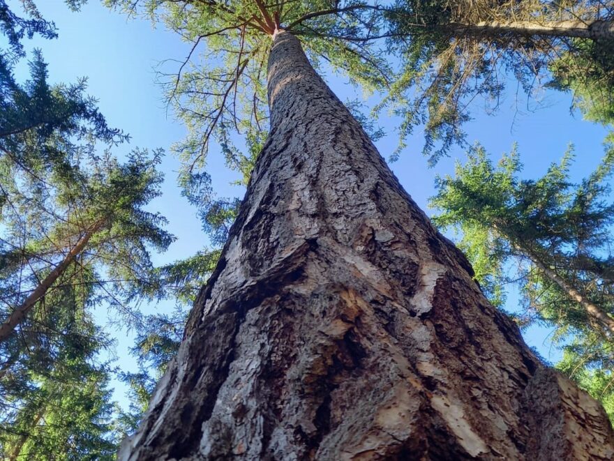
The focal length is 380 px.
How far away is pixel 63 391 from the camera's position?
1087 cm

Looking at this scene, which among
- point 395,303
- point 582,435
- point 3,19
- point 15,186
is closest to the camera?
point 582,435

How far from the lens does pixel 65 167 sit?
24.8ft

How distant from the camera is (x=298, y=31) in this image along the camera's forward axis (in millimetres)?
8094

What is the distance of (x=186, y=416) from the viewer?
3.29 ft

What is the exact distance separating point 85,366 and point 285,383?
31.5 ft

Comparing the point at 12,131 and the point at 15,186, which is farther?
the point at 15,186

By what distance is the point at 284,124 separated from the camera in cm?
286

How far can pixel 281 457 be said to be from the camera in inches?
33.5

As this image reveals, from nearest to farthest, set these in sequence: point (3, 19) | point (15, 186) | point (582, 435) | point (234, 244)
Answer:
point (582, 435) → point (234, 244) → point (3, 19) → point (15, 186)

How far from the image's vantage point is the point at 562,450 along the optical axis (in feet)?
2.77

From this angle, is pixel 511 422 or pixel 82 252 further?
pixel 82 252

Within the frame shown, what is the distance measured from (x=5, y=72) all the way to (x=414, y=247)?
7522mm

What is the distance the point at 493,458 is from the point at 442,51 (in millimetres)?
8109

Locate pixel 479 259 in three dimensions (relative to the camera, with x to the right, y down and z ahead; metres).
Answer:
(4.01, 0.68, 8.93)

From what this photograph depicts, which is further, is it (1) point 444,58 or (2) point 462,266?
(1) point 444,58

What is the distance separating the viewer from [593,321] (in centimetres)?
794

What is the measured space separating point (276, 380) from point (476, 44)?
292 inches

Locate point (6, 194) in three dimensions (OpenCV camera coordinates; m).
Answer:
(-5.10, -0.60, 6.53)

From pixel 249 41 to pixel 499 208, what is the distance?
7.38m

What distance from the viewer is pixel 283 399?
3.30ft

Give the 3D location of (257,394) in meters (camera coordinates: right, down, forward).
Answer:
(-0.13, 0.44, 1.03)

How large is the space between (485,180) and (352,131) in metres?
9.47
